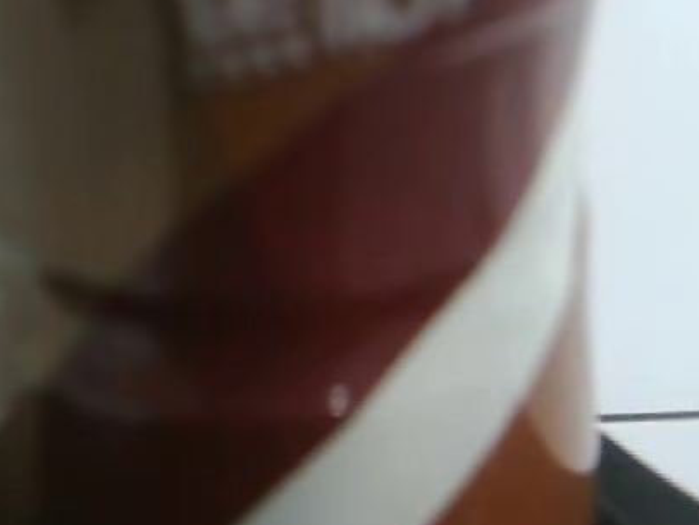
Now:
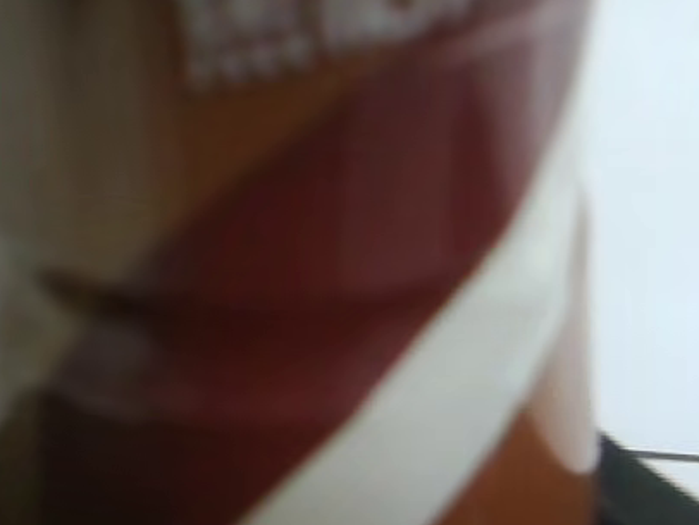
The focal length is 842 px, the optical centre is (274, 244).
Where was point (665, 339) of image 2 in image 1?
out of view
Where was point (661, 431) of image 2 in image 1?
out of view
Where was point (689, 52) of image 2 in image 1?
out of view
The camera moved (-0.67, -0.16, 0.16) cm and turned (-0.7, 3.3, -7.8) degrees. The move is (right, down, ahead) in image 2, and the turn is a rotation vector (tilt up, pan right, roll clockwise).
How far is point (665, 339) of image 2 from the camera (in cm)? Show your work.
Same point in image 1: out of view, so can't triangulate
Depth by eye ≈ 46.4 cm
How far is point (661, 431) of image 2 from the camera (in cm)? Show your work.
Same point in image 1: out of view, so can't triangulate
Depth by eye ≈ 46.4 cm
